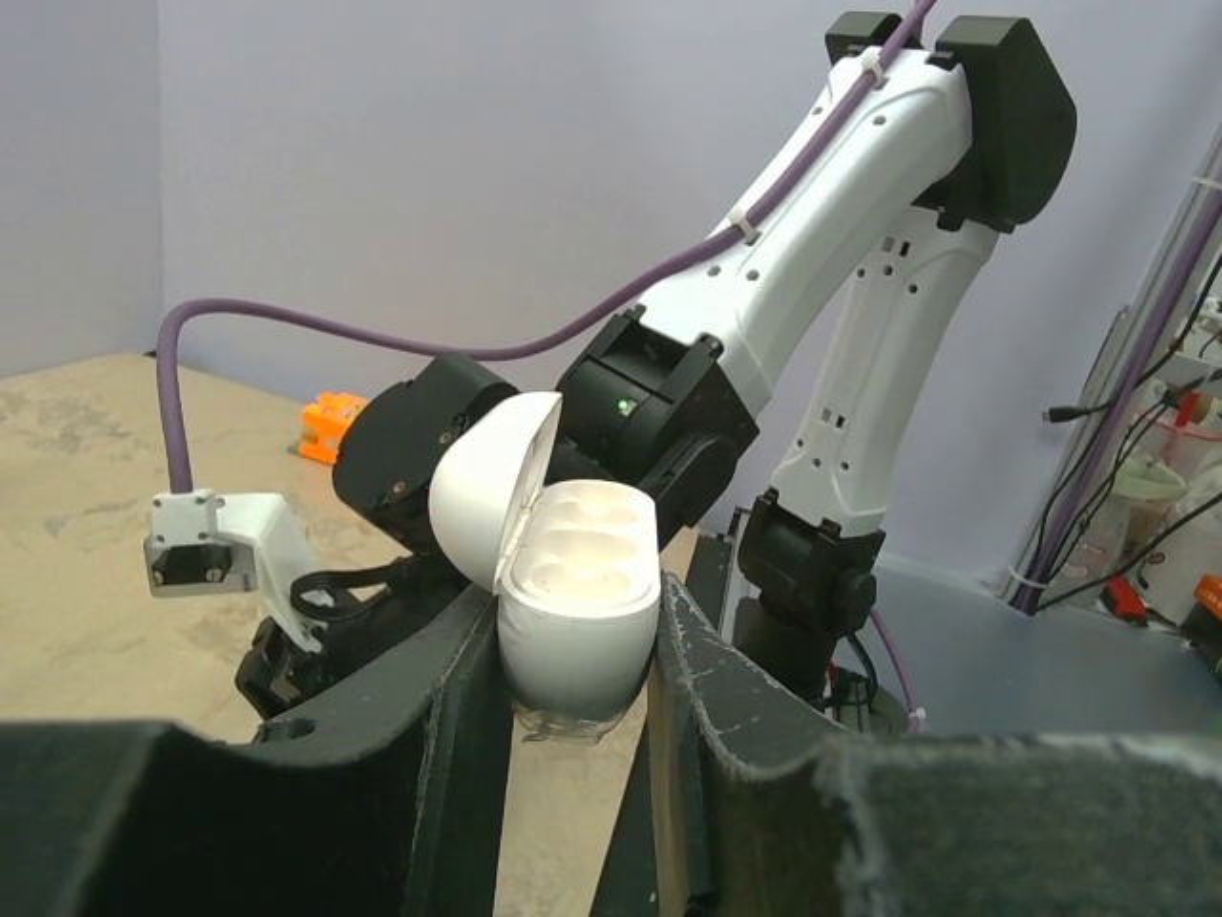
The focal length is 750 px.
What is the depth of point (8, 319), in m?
0.718
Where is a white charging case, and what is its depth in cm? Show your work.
Location: (566, 553)
Edge pixels: (491, 412), (633, 697)
Span in the image = sqrt((633 - 491)**2 + (697 - 412)**2) = 318 px
True span ~ 4.9 cm
Distance from the camera = focal length * true span / span in the image = 750 * 4.9 / 318 = 11.6 cm
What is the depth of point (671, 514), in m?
0.300
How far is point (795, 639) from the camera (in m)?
0.506
